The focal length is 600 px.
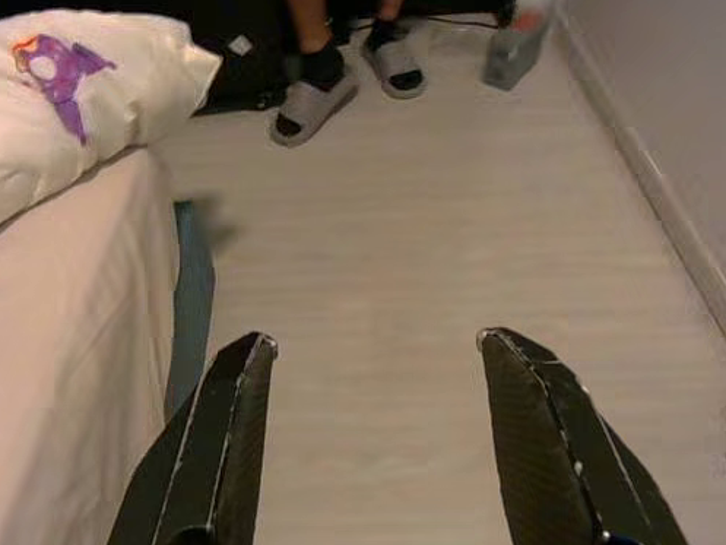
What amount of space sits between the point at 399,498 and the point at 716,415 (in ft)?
1.624

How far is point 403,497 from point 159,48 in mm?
677

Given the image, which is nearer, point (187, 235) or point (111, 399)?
point (111, 399)

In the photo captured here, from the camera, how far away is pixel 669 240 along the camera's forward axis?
117.5 cm

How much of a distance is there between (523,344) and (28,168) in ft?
2.317

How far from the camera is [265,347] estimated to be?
11.0 centimetres

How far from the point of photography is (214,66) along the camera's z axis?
81.7 cm

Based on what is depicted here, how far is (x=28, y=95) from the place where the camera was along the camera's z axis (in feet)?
2.214

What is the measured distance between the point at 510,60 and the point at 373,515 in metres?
1.085

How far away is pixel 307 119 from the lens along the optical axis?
1387 millimetres

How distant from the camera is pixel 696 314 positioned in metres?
1.060

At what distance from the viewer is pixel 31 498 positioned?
462 millimetres

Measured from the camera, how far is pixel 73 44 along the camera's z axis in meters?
0.700

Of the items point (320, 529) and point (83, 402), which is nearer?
point (83, 402)

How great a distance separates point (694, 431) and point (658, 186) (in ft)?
1.616

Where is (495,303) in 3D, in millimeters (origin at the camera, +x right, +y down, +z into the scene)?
(229, 54, 1077)

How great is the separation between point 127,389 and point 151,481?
60.9 centimetres

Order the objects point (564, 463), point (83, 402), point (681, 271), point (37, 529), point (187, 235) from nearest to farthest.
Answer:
point (564, 463) < point (37, 529) < point (83, 402) < point (187, 235) < point (681, 271)

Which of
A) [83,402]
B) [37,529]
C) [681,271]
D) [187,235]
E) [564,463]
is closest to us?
[564,463]

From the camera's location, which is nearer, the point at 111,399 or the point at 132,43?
the point at 111,399

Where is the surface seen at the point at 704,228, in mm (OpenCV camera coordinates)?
(572, -73, 1057)

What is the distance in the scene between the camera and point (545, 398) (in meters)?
0.086

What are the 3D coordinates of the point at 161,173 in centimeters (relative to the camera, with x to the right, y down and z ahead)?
(-28.0, -13.7, 83.9)
